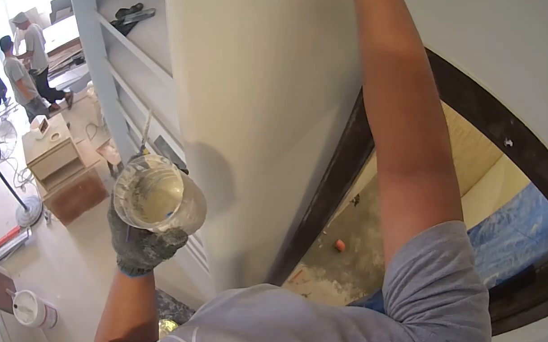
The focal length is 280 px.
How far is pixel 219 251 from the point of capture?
0.781 meters

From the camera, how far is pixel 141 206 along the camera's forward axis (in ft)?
1.014

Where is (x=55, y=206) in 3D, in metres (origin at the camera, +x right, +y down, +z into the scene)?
(-1.804, 0.315, 1.742)

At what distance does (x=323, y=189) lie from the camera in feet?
2.870

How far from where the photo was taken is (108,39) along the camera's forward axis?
39.40 inches

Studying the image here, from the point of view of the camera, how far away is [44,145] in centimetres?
147.5

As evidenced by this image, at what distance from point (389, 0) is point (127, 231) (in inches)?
15.18

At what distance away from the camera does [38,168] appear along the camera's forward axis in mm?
1420

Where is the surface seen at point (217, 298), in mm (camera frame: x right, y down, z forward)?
(-97, 225, 440)

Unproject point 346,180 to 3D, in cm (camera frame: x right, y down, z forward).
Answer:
(21.7, 2.8, 80.6)

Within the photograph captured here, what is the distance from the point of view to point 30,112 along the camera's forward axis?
1952 mm

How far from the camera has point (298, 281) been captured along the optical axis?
6.858ft

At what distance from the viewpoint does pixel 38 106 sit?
75.36 inches
